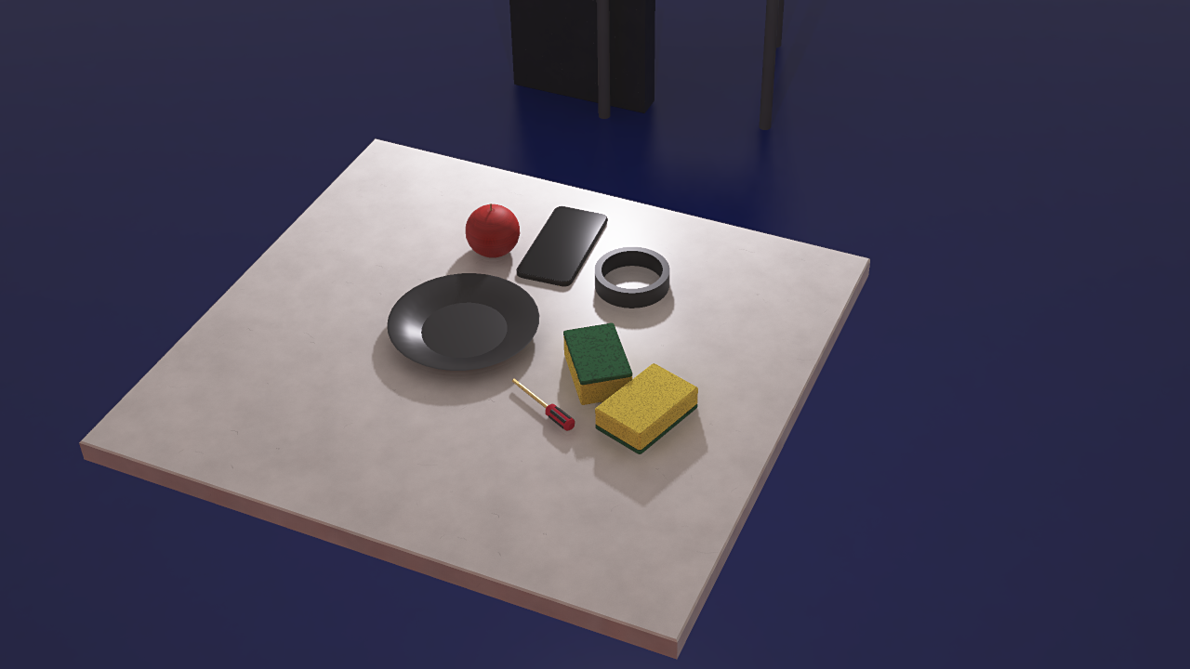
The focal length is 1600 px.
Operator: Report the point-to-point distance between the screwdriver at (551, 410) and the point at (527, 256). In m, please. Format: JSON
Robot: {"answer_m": 0.29}
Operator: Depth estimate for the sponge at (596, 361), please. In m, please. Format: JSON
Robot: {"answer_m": 1.82}
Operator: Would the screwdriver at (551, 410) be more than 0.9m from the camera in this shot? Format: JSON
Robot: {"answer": true}
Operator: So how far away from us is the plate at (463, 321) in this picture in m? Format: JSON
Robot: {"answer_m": 1.93}
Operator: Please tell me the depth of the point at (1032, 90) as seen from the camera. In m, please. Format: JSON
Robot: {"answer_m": 3.85}
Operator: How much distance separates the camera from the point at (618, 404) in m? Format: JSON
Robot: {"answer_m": 1.78}
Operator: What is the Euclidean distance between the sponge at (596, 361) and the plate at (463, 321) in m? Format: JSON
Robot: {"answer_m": 0.20}
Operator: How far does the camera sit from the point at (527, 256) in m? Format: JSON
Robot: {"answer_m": 2.02}
